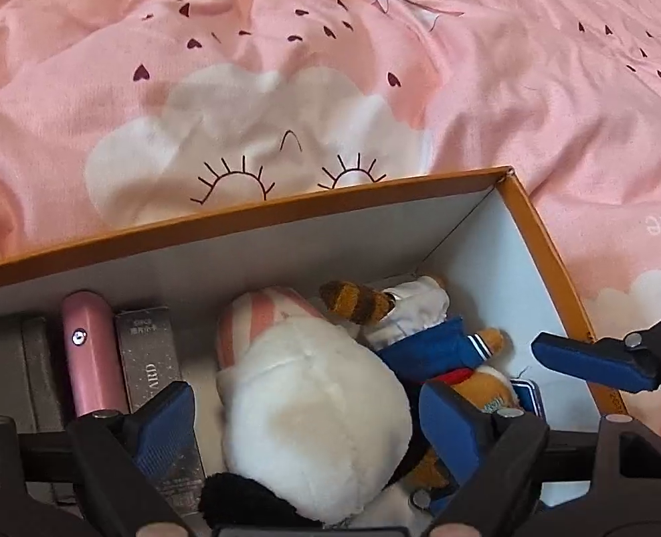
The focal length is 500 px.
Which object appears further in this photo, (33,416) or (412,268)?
(412,268)

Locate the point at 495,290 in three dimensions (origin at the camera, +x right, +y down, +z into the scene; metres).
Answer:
(0.085, 0.011, 0.248)

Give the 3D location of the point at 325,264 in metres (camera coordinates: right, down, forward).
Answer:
(-0.002, -0.002, 0.231)

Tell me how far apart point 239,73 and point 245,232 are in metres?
0.15

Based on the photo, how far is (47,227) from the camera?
229 mm

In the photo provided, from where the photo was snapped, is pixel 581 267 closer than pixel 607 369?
No

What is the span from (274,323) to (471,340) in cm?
9.6

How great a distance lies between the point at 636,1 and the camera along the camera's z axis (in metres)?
0.63

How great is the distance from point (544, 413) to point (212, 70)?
26.7 centimetres

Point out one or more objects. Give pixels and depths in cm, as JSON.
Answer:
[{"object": "pink tube", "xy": [92, 361], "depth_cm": 16.7}, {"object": "dark carton", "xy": [154, 354], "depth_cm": 19.3}, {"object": "grey case", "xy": [17, 367], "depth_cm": 15.6}, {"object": "white plush", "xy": [308, 408], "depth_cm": 19.1}, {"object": "open box", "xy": [201, 220], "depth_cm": 16.2}]

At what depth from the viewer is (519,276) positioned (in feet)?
0.76

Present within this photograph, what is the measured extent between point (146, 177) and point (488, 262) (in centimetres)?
18.6

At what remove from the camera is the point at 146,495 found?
0.226 ft

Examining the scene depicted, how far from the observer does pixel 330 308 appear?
0.787 feet

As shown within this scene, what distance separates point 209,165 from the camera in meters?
0.28

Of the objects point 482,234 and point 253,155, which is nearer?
point 482,234

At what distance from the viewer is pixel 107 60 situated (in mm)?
265

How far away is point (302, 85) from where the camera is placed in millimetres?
316
